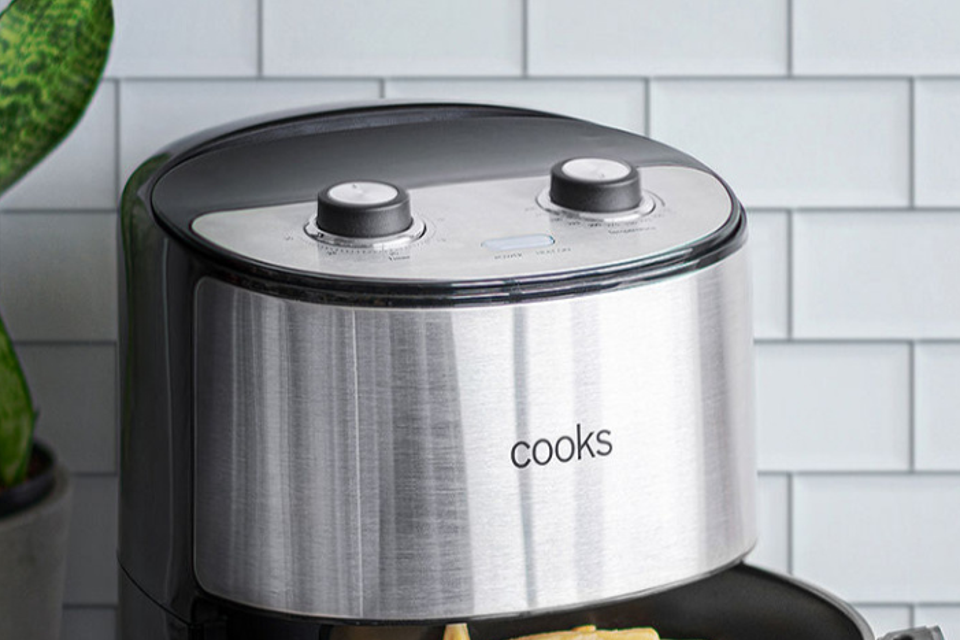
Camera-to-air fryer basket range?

Measured from the camera, the air fryer basket is 116.0 cm away.

